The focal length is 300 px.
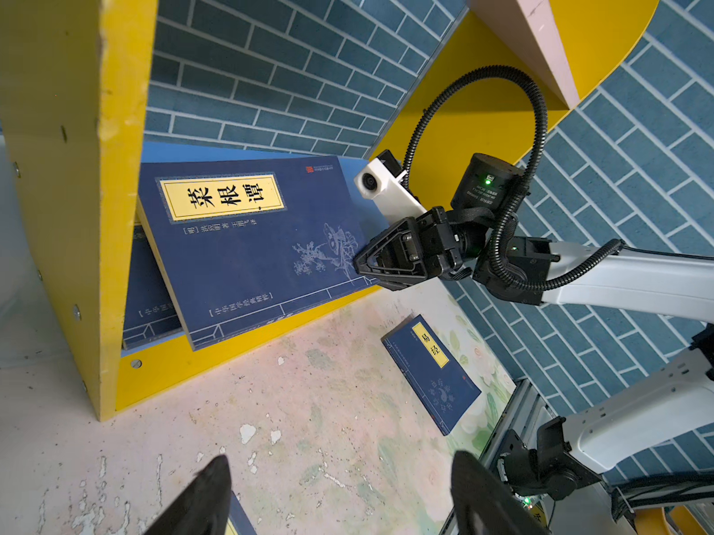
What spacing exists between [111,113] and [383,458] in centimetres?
45.9

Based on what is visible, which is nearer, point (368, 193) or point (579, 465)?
point (368, 193)

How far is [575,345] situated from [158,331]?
2.759ft

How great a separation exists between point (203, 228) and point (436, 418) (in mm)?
473

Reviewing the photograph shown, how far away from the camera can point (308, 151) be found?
2.570ft

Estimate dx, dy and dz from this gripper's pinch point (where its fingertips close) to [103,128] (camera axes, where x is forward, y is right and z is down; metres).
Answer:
(0.001, -0.071, -0.098)

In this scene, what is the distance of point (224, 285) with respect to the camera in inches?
8.30

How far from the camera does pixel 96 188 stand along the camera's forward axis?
10.5 centimetres

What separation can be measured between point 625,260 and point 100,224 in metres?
0.416

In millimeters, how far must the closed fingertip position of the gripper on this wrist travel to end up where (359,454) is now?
363

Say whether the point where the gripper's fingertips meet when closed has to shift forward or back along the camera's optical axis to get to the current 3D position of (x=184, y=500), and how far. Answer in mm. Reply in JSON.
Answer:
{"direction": "back", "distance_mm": 22}

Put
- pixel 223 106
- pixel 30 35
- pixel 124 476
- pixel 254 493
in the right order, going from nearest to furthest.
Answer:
pixel 30 35
pixel 124 476
pixel 254 493
pixel 223 106

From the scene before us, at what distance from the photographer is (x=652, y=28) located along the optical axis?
58.6 centimetres

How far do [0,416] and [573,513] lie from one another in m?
0.894

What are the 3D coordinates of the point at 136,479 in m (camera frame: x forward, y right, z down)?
(0.258, -0.209, 0.187)

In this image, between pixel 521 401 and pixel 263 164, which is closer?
pixel 263 164

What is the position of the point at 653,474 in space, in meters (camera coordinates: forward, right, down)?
(0.679, 0.666, 0.434)

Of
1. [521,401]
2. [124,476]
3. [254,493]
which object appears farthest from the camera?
[521,401]

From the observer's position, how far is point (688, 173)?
1.903 feet

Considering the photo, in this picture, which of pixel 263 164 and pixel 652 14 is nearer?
pixel 263 164

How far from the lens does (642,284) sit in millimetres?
310

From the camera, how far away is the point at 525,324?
779 millimetres

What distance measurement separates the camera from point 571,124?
66.8 cm

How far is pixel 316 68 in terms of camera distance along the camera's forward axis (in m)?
0.620

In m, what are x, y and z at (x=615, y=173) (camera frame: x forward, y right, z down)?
(0.637, 0.504, -0.168)

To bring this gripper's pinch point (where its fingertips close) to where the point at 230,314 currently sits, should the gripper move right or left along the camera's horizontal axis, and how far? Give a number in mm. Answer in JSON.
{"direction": "left", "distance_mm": 84}

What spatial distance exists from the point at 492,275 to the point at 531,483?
1.189ft
